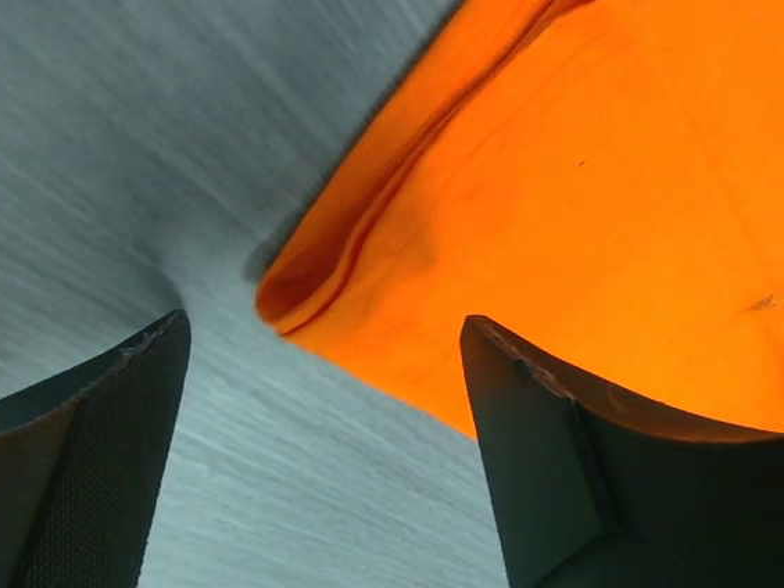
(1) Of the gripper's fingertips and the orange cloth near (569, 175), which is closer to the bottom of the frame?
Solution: the gripper's fingertips
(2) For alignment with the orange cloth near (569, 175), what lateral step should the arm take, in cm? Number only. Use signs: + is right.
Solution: 7.7
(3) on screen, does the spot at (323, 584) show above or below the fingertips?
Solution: below
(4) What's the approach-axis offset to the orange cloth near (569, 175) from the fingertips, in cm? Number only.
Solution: 5.0
